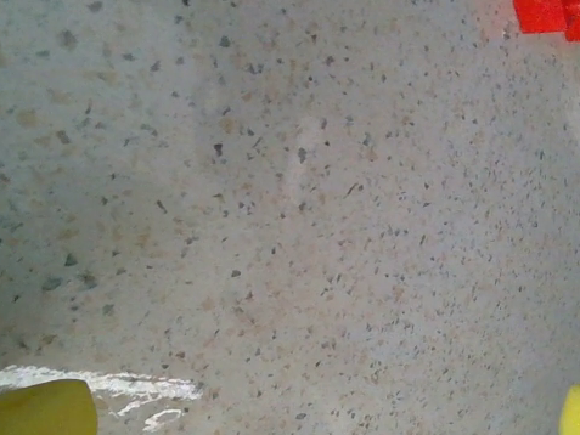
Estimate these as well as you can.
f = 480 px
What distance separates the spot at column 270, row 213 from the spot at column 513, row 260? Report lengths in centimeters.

The spot at column 513, row 260 lies at a distance from the spot at column 270, row 213 of about 16.1 cm.

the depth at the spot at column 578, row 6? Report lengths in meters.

The camera is separated from the spot at column 578, row 6 by 0.180 m.

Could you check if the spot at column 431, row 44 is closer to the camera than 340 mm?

yes

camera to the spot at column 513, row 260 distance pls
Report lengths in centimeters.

Along the camera's viewing axis, the spot at column 513, row 260 is 24.1 cm out.

